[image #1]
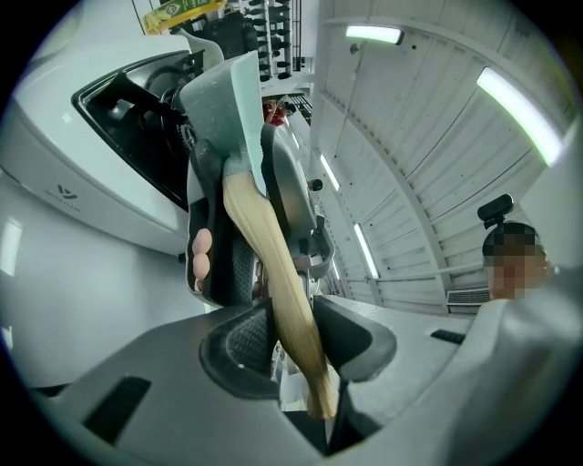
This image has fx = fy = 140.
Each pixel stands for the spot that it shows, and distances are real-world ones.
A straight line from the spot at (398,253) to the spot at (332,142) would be 10.5 ft long.
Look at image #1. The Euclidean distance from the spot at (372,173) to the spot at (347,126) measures 4.1 ft.
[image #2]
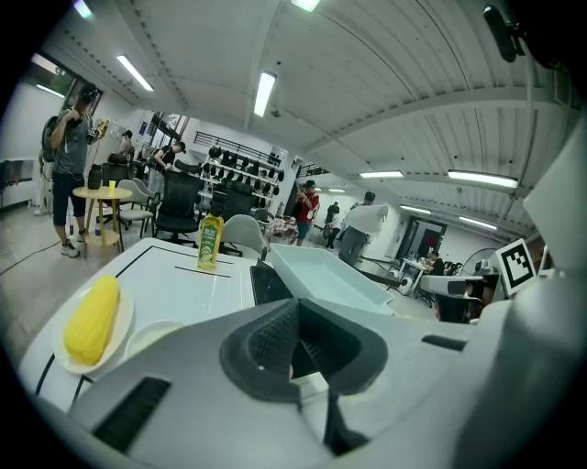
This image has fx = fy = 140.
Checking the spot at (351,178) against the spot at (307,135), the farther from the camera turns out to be the spot at (351,178).
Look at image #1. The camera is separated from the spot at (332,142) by 10.9 ft.
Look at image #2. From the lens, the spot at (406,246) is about 13.6 ft away.
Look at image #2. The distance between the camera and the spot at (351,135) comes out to 7.3 ft.
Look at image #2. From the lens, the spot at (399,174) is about 8.2 ft away.
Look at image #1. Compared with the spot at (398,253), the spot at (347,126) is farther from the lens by 1.1 ft.
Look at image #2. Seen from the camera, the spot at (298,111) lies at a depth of 7.1 ft.
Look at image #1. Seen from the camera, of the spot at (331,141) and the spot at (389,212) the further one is the spot at (331,141).
